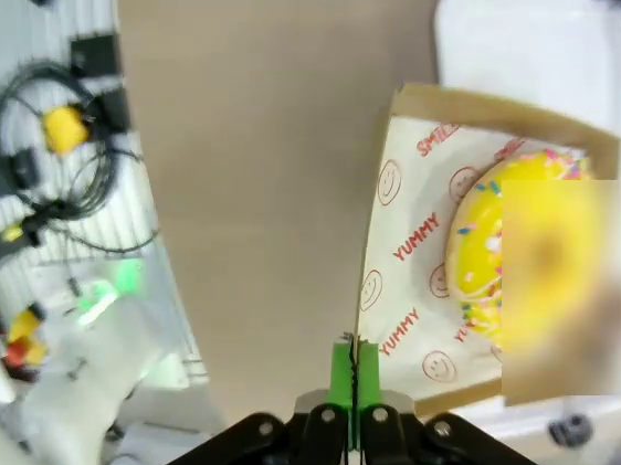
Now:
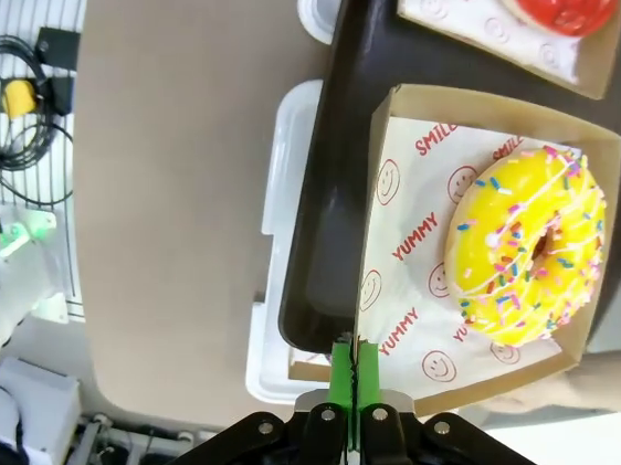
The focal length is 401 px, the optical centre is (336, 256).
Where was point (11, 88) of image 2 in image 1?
[54, 122]
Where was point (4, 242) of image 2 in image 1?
[86, 306]
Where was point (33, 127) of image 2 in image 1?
[93, 160]
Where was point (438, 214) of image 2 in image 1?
moved
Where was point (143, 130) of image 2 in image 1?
[237, 102]
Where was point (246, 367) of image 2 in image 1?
hidden
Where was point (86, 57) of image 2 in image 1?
[133, 30]
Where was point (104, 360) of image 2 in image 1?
hidden
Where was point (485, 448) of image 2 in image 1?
on the gripper
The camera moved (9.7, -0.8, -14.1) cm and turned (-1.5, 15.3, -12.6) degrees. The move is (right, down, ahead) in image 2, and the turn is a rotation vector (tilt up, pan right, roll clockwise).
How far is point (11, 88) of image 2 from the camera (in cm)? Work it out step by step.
In image 1: (54, 122)
Lens distortion: too large to triangulate
Depth by eye ~ 42.9 cm
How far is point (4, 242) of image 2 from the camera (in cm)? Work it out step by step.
In image 1: (86, 306)
Lens distortion: too large to triangulate
Depth by eye ~ 51.8 cm
